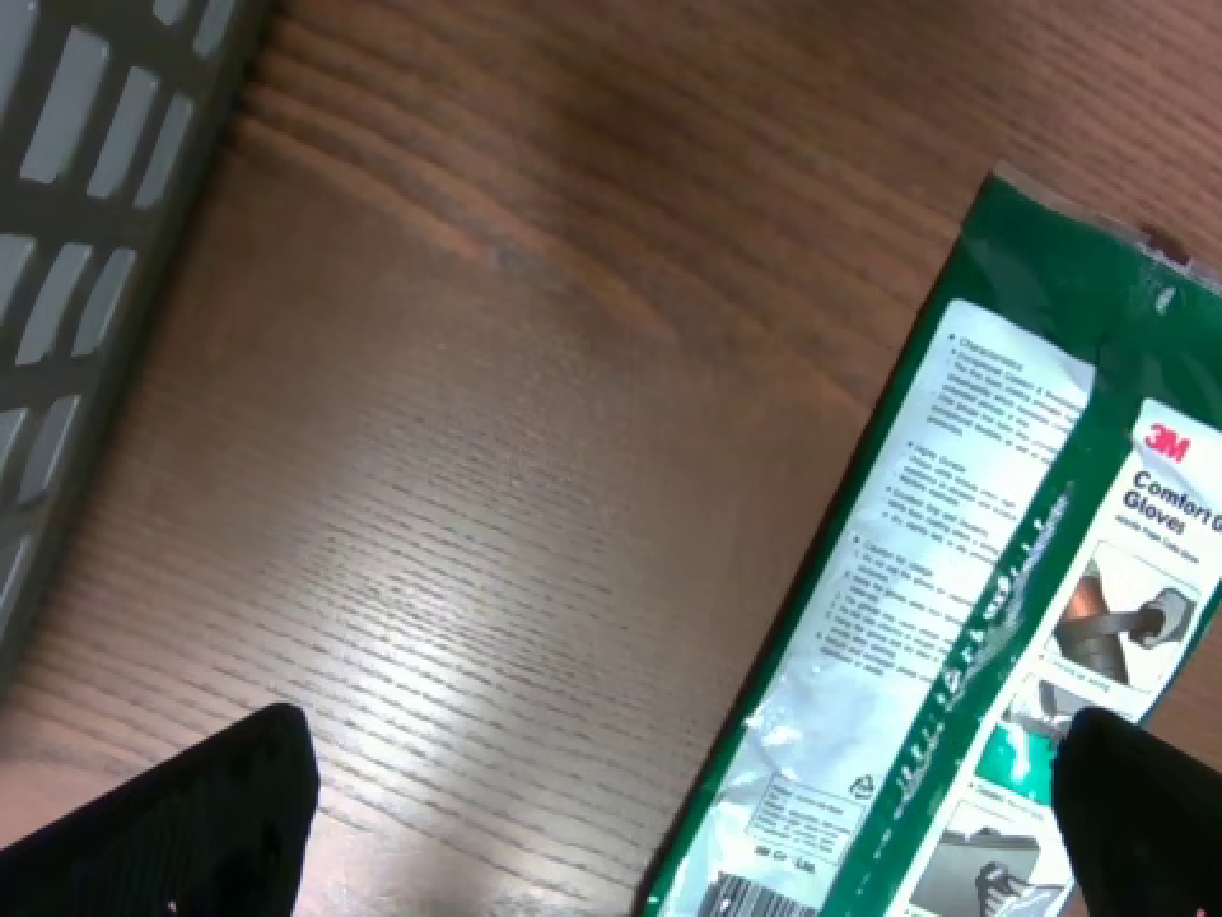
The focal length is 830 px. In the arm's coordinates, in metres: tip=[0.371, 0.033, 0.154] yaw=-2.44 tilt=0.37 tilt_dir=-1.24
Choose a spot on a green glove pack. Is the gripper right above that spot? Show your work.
Green glove pack: at (1106, 406)
Spot straight below the gripper: (602, 513)
Error right in the image: about 0.153 m
Error up in the image: about 0.033 m
Image right, in the arm's axes = (cos(yaw), sin(yaw)) = (cos(-2.44), sin(-2.44)) = (-0.764, -0.645)
Image up, in the arm's axes = (-sin(yaw), cos(yaw)) = (0.645, -0.764)
Move = error right * image right + error up * image up = 0.153 * (-0.764, -0.645) + 0.033 * (0.645, -0.764) = (-0.096, -0.124) m
Goal = tip + move = (0.371, 0.033) + (-0.096, -0.124) = (0.275, -0.091) m
Distance to move = sqrt((-0.096)^2 + (-0.124)^2) = 0.157 m
Lined up (within 0.02 m)? 0.157 >= 0.02, so no
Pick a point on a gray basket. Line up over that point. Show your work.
Gray basket: at (42, 103)
Spot straight below the gripper: (602, 513)
Error right in the image: about -0.097 m
Error up in the image: about 0.087 m
Image right, in the arm's axes = (cos(yaw), sin(yaw)) = (cos(-2.44), sin(-2.44)) = (-0.764, -0.645)
Image up, in the arm's axes = (-sin(yaw), cos(yaw)) = (0.645, -0.764)
Move = error right * image right + error up * image up = -0.097 * (-0.764, -0.645) + 0.087 * (0.645, -0.764) = (0.130, -0.004) m
Goal = tip + move = (0.371, 0.033) + (0.130, -0.004) = (0.501, 0.029) m
Distance to move = sqrt(0.130^2 + (-0.004)^2) = 0.130 m
Lined up already (within 0.02 m)? 0.130 >= 0.02, so no
